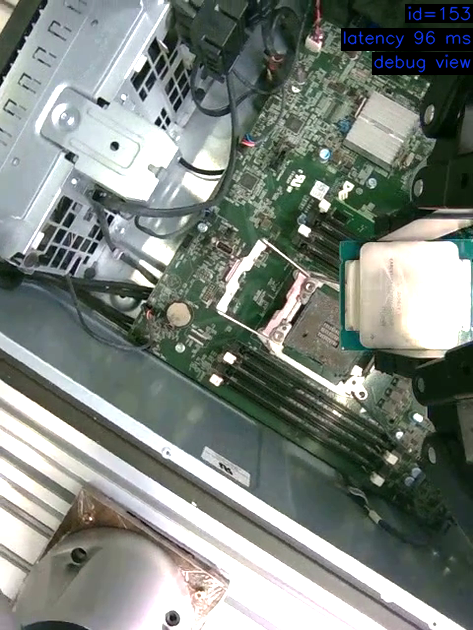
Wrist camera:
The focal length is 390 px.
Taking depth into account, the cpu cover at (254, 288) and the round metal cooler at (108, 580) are 252 millimeters apart.
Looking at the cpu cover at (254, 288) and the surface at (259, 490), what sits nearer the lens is the surface at (259, 490).
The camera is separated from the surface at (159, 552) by 338 millimeters.
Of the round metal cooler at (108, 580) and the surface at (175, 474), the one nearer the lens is the surface at (175, 474).
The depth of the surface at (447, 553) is 258 millimeters.
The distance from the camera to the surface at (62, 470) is 358 millimeters.
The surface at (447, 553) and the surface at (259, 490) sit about 152 millimeters from each other.
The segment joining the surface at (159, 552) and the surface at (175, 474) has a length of 217 millimeters.
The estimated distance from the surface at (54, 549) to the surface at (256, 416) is 210 millimeters.
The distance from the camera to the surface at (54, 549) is 333 millimeters.
